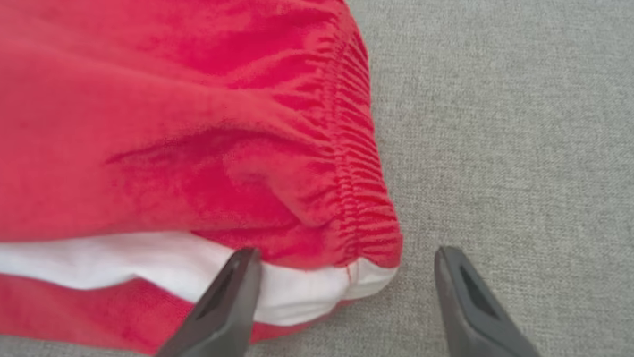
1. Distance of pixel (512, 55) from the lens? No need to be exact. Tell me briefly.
Looks like 18 centimeters.
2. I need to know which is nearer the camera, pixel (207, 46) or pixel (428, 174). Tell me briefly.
The closer one is pixel (207, 46).
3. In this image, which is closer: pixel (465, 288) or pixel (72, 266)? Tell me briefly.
pixel (465, 288)
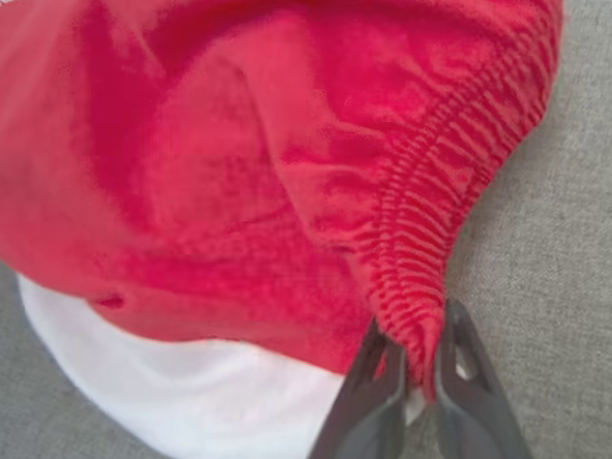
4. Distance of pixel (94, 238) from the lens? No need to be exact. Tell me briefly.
Looks like 12 centimeters.
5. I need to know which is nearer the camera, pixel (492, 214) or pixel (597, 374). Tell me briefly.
The closer one is pixel (597, 374).
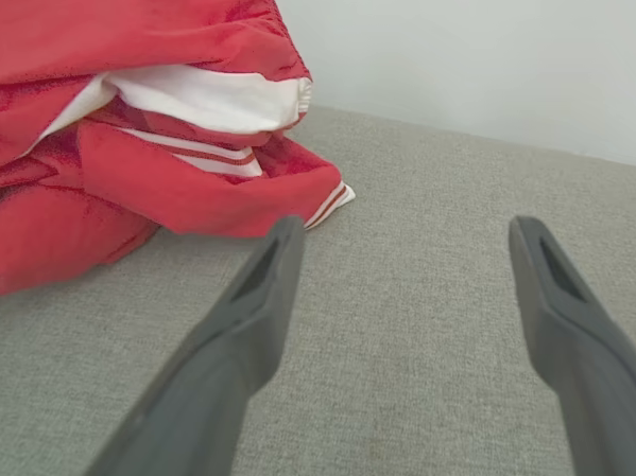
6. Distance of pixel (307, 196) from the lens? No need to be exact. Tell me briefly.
Looks like 27 centimeters.
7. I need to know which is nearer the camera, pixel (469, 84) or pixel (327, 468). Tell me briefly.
The closer one is pixel (327, 468).
